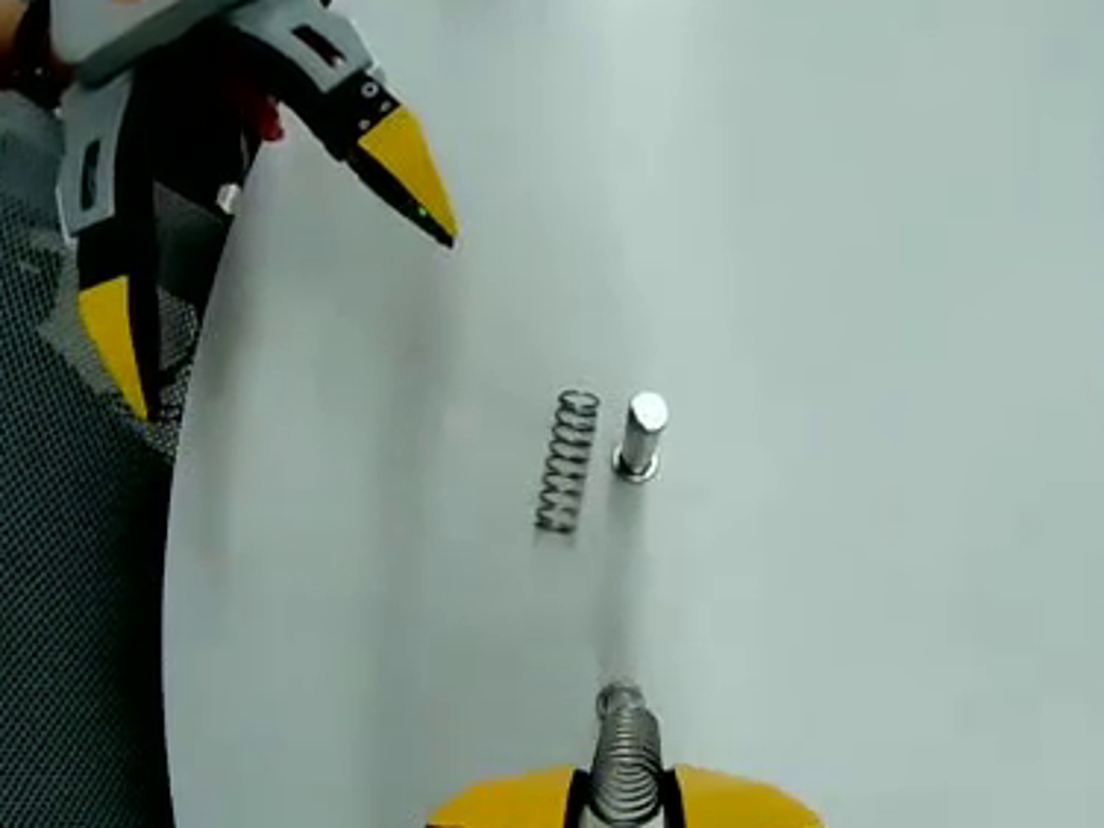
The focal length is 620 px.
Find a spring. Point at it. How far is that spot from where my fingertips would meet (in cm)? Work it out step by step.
Where the fingertips would meet: pixel (646, 761), depth ≈ 12.5 cm
Spring: pixel (574, 421), depth ≈ 23.4 cm
Forward = object depth − fingertip depth = 23.4 − 12.5 = 10.9 cm
Right of the fingertips ≈ -2.5 cm
Down from the fingertips ≈ -8.4 cm
Total distance = √(forward² + right² + down²) = √(10.9² + (-2.5)² + (-8.4)²) = 14.0 cm
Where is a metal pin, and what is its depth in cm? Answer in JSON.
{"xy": [647, 421], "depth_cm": 17.6}
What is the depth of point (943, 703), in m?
0.22
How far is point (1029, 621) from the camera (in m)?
0.23
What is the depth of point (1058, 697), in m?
0.22
